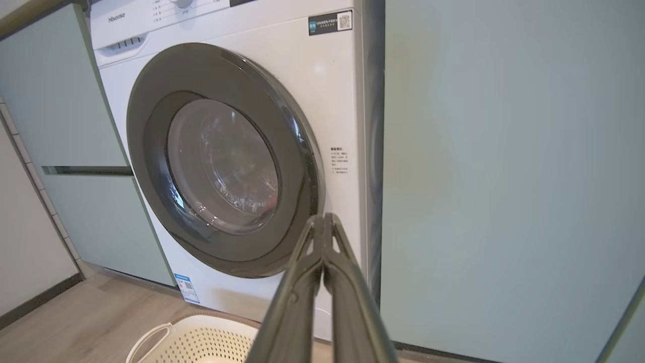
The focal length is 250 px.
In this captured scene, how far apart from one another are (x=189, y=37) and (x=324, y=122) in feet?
0.981

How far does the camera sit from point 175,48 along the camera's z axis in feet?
1.452

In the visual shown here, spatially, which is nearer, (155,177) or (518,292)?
(518,292)

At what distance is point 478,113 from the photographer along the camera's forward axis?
13.84 inches

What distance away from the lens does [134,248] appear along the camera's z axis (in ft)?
2.650

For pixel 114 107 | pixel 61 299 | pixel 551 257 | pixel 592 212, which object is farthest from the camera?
pixel 61 299

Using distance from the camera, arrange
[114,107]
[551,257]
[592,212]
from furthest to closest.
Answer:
1. [114,107]
2. [551,257]
3. [592,212]

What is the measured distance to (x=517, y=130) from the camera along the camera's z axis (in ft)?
1.126

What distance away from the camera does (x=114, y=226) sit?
0.804 m

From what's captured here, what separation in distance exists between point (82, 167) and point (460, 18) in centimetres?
107.1

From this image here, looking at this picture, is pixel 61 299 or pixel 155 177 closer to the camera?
pixel 155 177

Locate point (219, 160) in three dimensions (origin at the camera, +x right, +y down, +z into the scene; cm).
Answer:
(-23.2, -4.8, 57.0)

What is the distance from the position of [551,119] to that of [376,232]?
1.067ft

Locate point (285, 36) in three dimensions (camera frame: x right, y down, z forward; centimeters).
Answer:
(-5.5, -23.2, 39.0)

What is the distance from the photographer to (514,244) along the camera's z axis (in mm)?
402

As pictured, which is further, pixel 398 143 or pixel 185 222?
pixel 185 222

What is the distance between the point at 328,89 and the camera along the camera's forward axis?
401 mm

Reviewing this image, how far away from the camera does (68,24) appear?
520 mm

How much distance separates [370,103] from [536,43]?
0.228 meters

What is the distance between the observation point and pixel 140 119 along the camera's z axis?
0.540 metres

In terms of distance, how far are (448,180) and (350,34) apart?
275mm

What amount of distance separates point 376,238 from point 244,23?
458mm

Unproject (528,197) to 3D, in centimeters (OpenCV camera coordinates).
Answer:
(32.4, 2.6, 37.0)
